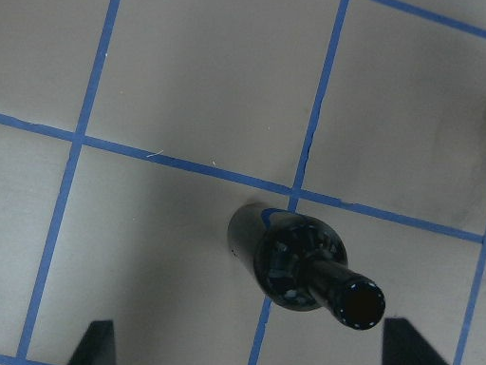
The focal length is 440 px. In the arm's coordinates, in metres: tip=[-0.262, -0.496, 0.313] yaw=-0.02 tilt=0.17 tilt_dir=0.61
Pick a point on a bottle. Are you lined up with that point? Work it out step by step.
Bottle: pixel (296, 258)
Spot straight below the gripper: (183, 223)
Gap right in the image ≈ 0.069 m
Gap up in the image ≈ -0.006 m
Image right, in the arm's axes = (cos(yaw), sin(yaw)) = (cos(-0.02), sin(-0.02)) = (1.000, -0.020)
Image up, in the arm's axes = (-sin(yaw), cos(yaw)) = (0.020, 1.000)
Move = gap right × image right + gap up × image up = 0.069 × (1.000, -0.020) + (-0.006) × (0.020, 1.000) = (0.069, -0.007) m
New position = tip + move = (-0.262, -0.496) + (0.069, -0.007) = (-0.193, -0.503) m
Length of the move = √(0.069² + (-0.007)²) = 0.069 m
Lined up (within 0.02 m)? 0.069 ≥ 0.02, so no
